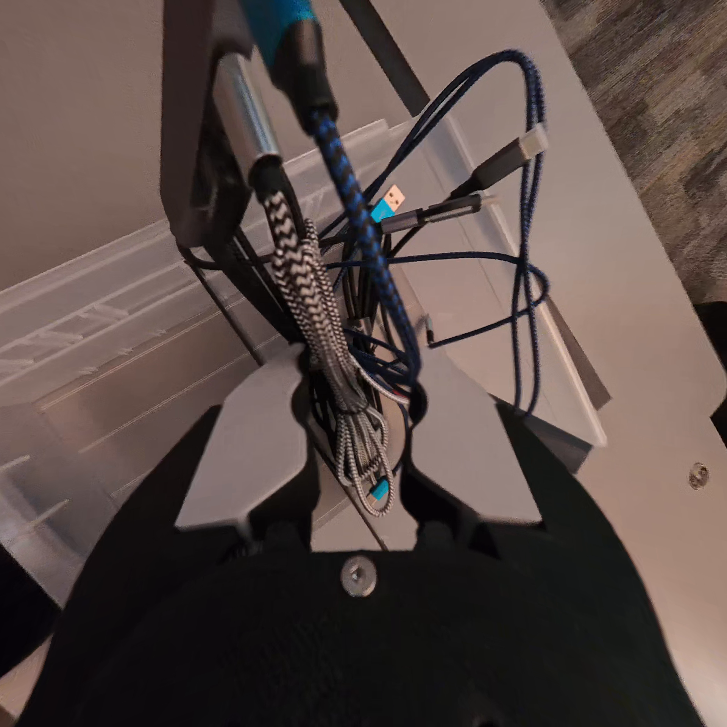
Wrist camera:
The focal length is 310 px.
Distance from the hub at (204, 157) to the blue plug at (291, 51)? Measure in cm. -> Roughly 3.4 cm.
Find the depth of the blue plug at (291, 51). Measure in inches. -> The depth is 2.0 in.
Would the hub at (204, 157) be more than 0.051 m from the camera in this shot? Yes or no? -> yes
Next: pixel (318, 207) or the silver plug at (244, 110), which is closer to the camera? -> The silver plug at (244, 110) is the nearer one.
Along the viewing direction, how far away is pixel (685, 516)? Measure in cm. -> I'd estimate 39.5 cm.
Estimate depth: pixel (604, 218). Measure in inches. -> It's 12.2 in away.
